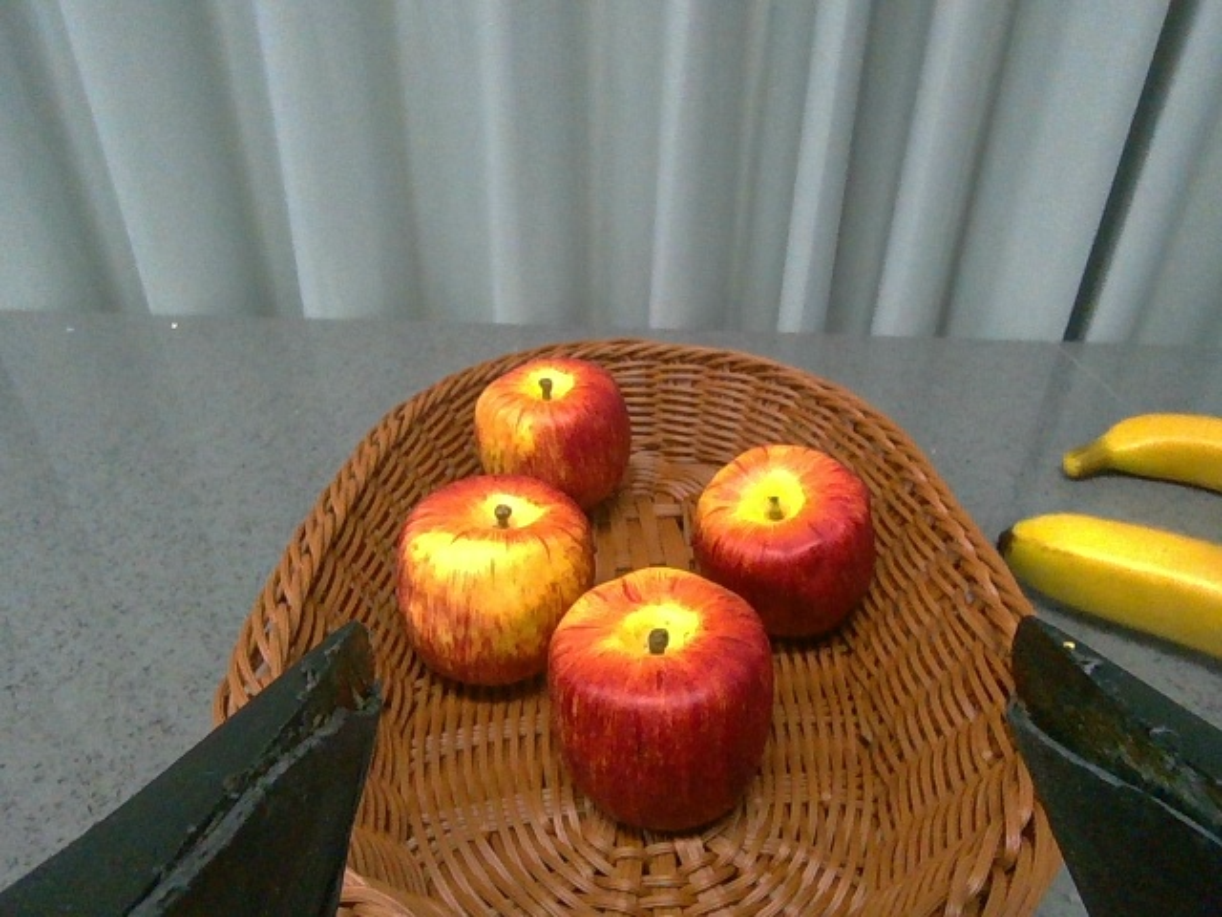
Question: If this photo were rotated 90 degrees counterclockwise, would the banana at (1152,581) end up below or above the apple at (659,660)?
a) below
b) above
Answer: b) above

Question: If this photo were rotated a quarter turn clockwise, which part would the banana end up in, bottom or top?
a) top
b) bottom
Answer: b) bottom

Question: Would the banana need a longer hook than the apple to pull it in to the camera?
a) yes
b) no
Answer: a) yes

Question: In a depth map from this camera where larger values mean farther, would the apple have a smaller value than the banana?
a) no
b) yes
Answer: b) yes

